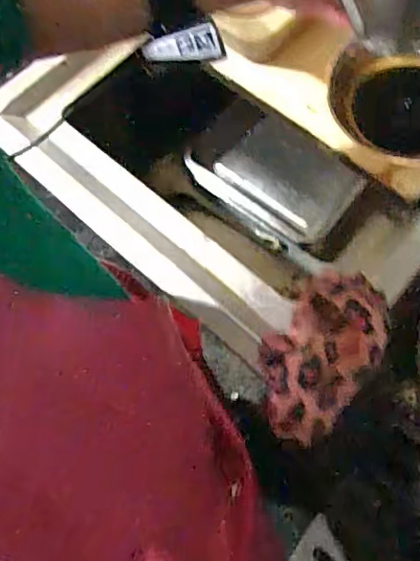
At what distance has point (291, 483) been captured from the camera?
4.448ft

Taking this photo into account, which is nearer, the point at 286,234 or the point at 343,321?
the point at 343,321

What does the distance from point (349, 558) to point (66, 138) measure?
1066mm

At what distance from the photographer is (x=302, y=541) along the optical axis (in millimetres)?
1301

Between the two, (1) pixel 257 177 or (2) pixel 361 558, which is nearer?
(1) pixel 257 177

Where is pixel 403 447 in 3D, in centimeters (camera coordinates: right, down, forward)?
(46.0, 38.3, 127.5)

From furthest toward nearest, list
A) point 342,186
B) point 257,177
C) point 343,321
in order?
point 257,177, point 342,186, point 343,321

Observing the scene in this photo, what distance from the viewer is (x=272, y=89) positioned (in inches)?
26.34

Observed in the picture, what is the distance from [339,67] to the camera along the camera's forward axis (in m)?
0.623

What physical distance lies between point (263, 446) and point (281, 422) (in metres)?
0.882

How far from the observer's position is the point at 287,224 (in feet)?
2.900

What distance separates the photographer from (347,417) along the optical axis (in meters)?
1.313

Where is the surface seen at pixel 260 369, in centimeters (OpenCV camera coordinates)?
(5.9, 8.9, 59.2)

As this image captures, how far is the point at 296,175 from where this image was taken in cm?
88.5

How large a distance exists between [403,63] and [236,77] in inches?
8.57

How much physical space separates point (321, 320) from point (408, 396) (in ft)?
2.356

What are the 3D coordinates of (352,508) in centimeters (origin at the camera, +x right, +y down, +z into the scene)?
(33.9, 51.0, 129.4)

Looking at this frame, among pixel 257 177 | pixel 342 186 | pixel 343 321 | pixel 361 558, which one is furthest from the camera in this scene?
pixel 361 558

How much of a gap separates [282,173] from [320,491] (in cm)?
80.3

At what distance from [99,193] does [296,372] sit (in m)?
0.341

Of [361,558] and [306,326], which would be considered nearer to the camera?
[306,326]

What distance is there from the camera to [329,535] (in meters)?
1.292

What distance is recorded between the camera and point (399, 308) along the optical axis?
1.217 metres
